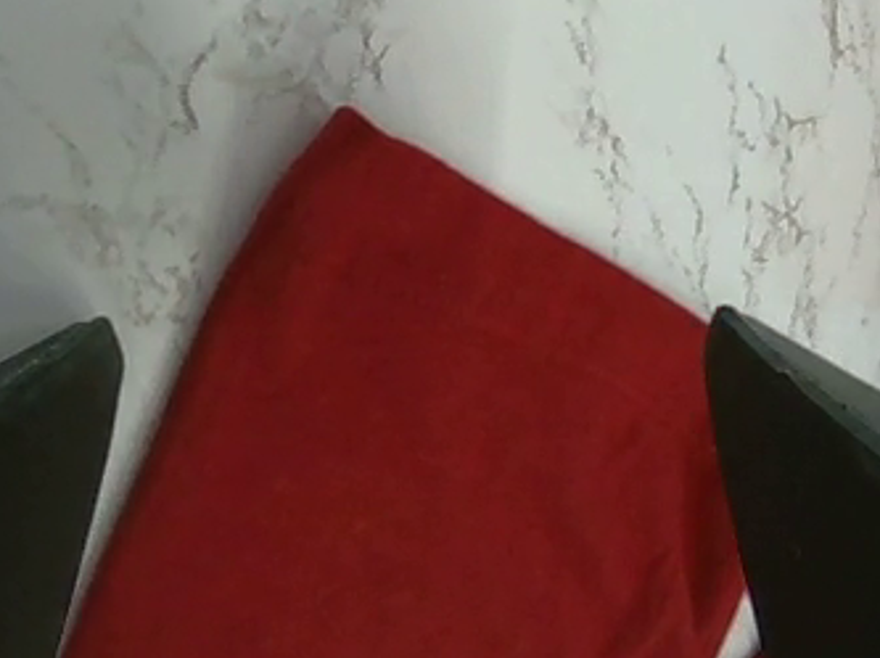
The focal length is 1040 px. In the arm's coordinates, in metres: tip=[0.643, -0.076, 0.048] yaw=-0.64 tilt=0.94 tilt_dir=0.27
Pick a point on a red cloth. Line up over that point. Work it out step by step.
Red cloth: pixel (418, 582)
Going straight down, the gripper lands at: (290, 293)
Offset right in the picture ≈ 0.030 m
Offset up in the picture ≈ -0.066 m
Picture right, in the arm's axes = (cos(yaw), sin(yaw)) = (cos(-0.64), sin(-0.64)) = (0.802, -0.597)
Picture up, in the arm's axes = (-sin(yaw), cos(yaw)) = (0.597, 0.802)
Move = offset right × picture right + offset up × picture up = 0.030 × (0.802, -0.597) + (-0.066) × (0.597, 0.802) = (-0.015, -0.071) m
New position = tip + move = (0.643, -0.076) + (-0.015, -0.071) = (0.628, -0.147) m
Distance to move = √((-0.015)² + (-0.071)²) = 0.073 m
Lined up to begin with (within 0.02 m)? 0.073 ≥ 0.02, so no
